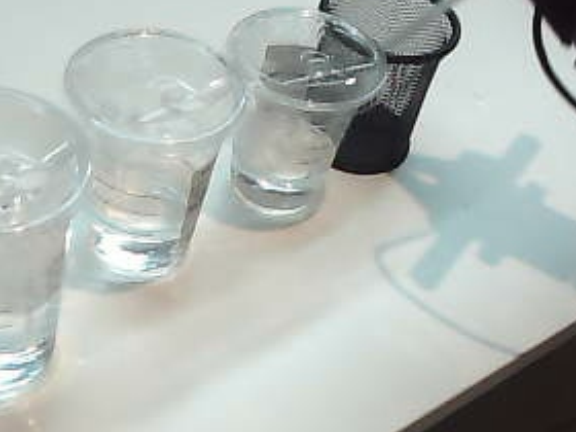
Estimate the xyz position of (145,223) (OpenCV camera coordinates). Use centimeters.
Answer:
(-8.1, 0.4, 52.5)

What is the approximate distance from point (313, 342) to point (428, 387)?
7.1 centimetres

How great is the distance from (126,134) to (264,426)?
175 millimetres

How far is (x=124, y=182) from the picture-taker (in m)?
0.501

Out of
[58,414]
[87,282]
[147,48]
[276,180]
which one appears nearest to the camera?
[58,414]

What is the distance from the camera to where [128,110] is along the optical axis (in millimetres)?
484

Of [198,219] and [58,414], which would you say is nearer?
[58,414]

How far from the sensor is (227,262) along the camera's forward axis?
0.587m

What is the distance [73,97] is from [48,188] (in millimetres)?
105

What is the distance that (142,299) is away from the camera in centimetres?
55.3

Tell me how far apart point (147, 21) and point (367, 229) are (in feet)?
0.851

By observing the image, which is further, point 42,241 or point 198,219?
point 198,219

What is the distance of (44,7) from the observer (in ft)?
2.422

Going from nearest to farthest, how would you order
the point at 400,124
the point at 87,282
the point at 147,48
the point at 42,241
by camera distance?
the point at 42,241, the point at 147,48, the point at 87,282, the point at 400,124

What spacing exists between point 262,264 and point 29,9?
11.91 inches

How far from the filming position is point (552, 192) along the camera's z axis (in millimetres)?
695

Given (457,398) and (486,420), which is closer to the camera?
(457,398)

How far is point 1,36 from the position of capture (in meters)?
0.702

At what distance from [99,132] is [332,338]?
0.618ft

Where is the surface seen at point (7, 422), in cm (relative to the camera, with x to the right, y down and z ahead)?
(-14.8, 10.9, 47.4)

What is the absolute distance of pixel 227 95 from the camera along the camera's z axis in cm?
50.7

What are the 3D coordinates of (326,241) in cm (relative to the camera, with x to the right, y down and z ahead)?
(2.5, 1.7, 61.7)

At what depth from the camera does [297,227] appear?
62.2 centimetres
